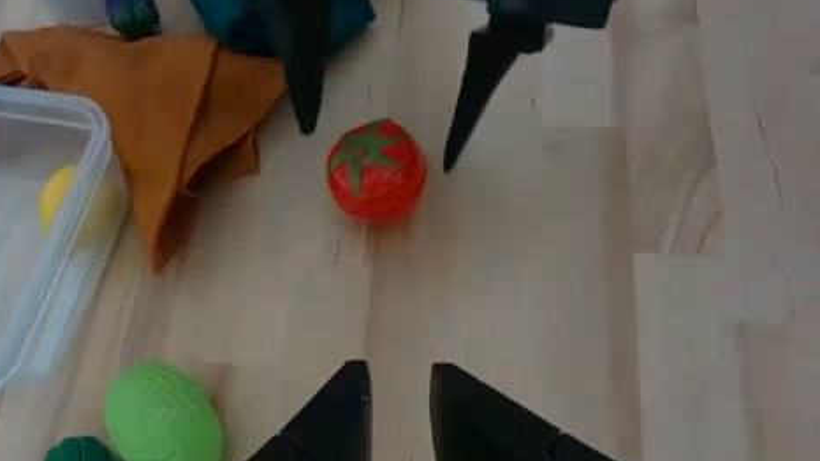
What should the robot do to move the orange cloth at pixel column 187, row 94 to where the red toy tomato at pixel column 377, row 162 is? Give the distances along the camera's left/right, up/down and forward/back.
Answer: right 10.8 cm, down 4.8 cm, back 3.6 cm
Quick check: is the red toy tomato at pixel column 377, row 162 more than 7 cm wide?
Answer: no
